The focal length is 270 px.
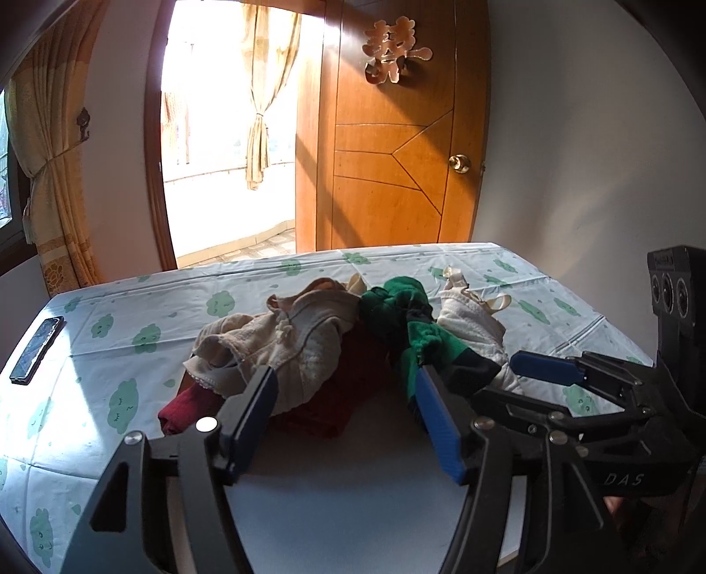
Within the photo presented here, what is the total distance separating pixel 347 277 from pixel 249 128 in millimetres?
2585

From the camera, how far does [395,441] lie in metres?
0.20

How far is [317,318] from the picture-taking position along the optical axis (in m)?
0.17

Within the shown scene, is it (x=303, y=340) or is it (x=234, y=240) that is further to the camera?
(x=234, y=240)

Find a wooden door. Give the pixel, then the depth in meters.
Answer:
[397, 177], 0.918 meters

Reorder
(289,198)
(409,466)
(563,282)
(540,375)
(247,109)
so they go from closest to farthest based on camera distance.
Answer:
(540,375) < (409,466) < (563,282) < (247,109) < (289,198)

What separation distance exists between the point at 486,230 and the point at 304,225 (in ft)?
3.19

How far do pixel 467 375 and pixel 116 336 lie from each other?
410 mm

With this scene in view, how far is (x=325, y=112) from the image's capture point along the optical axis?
1.01 meters

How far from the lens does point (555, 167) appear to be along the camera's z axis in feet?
1.93

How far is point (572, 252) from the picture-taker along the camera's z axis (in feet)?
2.15

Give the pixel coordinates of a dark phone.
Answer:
(38,349)

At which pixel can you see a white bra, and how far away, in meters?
[472, 322], 0.228 meters

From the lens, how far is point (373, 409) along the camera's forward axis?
0.23 metres

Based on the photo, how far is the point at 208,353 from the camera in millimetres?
156

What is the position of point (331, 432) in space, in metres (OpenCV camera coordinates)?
(-0.010, 0.093, 0.176)

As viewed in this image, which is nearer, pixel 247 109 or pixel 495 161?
pixel 495 161

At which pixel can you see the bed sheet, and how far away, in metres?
(133,309), 0.322 metres

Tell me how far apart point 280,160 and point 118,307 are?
274.3 centimetres

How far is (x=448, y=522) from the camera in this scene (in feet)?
0.44

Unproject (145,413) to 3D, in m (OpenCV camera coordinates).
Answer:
(-0.190, 0.106, 0.188)
